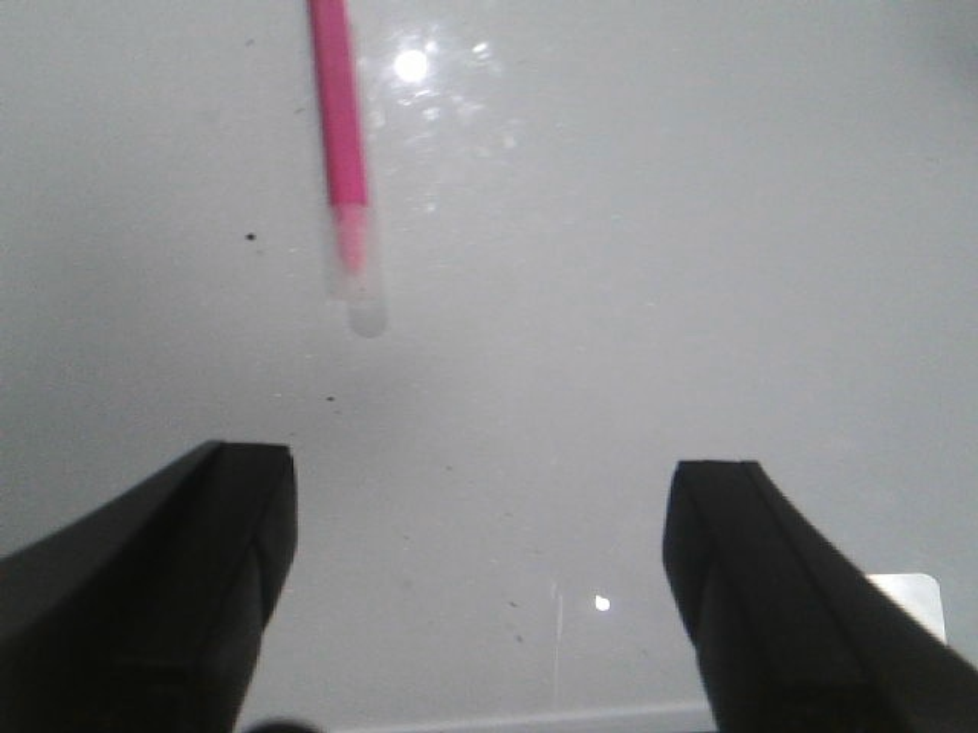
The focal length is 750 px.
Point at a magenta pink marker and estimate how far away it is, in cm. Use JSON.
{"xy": [338, 129], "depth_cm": 29.9}
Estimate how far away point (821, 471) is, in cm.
27.8
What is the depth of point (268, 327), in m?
0.294
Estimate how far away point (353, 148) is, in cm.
30.1
